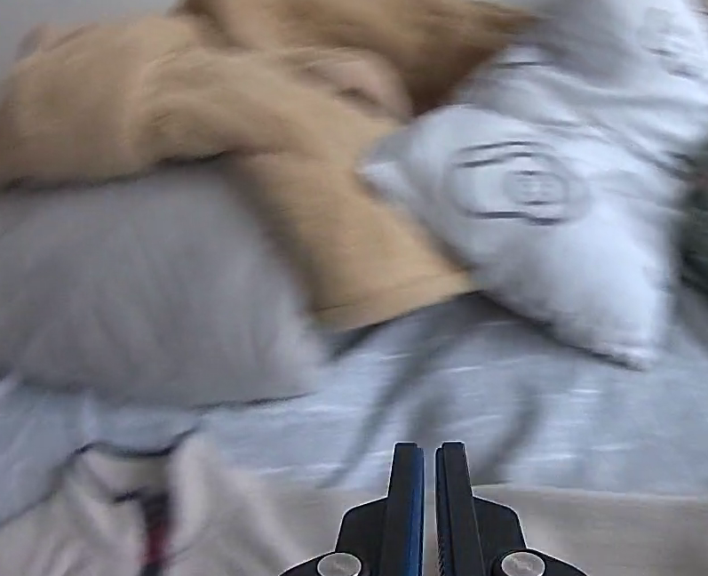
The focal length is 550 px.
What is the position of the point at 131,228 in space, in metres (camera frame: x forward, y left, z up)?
(0.543, 0.236, 0.063)

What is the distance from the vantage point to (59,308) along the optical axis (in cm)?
54.1

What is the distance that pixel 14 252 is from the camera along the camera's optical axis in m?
0.551

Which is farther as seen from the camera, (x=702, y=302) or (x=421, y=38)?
(x=421, y=38)

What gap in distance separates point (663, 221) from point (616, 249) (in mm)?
136

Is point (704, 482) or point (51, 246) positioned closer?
point (704, 482)

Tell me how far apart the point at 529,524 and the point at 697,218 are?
0.474 m

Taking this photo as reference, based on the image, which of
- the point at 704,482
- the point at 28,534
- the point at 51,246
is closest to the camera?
the point at 704,482

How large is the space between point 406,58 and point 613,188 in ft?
1.438

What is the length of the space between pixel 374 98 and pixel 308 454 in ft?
1.344

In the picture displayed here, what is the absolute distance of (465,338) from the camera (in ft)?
1.943

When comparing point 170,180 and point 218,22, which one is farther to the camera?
point 218,22

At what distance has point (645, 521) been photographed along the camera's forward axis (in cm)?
34.4

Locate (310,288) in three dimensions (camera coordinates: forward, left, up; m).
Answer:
(0.530, 0.042, 0.000)

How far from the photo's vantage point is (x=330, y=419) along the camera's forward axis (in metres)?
0.534

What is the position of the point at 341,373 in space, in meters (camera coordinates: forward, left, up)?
(0.575, 0.014, -0.090)

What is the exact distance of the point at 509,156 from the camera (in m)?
0.572

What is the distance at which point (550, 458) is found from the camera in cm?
43.6

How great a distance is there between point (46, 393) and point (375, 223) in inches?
17.76

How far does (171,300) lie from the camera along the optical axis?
529 millimetres

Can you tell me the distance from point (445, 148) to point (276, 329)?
0.856 feet

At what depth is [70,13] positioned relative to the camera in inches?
35.29

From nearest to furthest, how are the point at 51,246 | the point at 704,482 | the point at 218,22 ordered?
the point at 704,482
the point at 51,246
the point at 218,22
